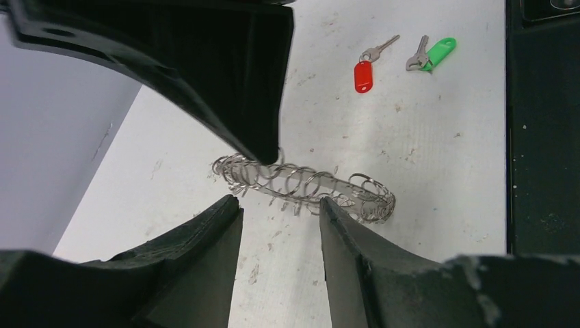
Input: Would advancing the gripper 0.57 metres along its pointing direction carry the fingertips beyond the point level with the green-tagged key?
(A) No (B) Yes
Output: B
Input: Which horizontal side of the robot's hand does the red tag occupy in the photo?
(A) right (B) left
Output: A
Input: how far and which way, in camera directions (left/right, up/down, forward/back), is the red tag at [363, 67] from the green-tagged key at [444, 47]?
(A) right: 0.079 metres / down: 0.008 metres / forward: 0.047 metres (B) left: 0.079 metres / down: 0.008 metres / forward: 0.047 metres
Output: B
